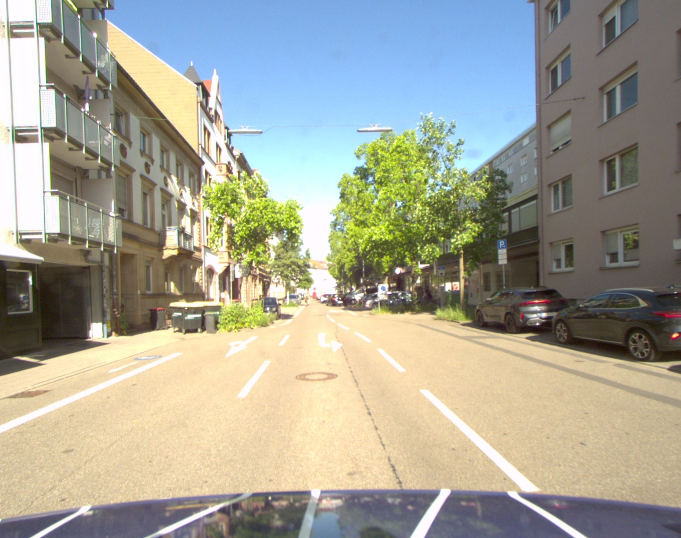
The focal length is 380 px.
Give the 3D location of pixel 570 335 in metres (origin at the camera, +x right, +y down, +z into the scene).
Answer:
(6.06, 1.79, 10.47)

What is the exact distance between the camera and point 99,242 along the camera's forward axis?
11710 mm

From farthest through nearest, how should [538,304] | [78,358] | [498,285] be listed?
[498,285] → [538,304] → [78,358]

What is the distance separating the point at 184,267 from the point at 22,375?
15356 millimetres

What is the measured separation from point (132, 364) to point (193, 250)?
1300 cm

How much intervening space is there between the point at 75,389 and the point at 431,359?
7.80 m

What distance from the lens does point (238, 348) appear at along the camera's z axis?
39.4ft

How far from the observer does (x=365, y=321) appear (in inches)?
834

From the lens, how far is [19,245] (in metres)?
9.88

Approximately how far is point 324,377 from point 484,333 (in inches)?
388

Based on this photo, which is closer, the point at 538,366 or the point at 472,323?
the point at 538,366

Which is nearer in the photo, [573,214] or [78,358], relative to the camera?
[78,358]

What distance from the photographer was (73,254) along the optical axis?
488 inches

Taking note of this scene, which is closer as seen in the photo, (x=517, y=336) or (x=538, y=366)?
(x=538, y=366)

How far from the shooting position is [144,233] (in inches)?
701

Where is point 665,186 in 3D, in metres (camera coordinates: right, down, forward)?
(10.11, -2.53, 12.96)

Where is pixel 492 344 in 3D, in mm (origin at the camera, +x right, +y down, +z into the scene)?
(4593, 2328, 11882)

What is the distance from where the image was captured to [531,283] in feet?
94.4

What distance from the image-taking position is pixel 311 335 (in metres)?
14.9

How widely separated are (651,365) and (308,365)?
6.94m

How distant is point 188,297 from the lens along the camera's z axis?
76.4ft

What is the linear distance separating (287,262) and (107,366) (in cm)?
3252

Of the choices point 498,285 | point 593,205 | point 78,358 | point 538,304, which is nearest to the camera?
point 78,358
